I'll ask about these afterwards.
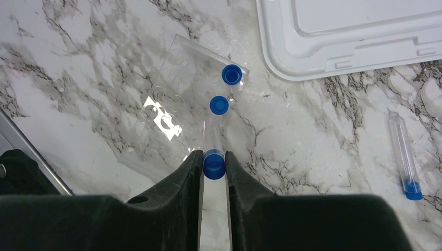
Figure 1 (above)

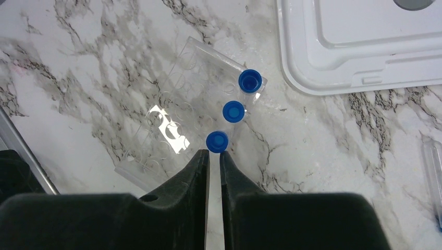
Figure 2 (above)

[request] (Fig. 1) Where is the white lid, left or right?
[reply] right
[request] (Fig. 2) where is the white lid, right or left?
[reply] right
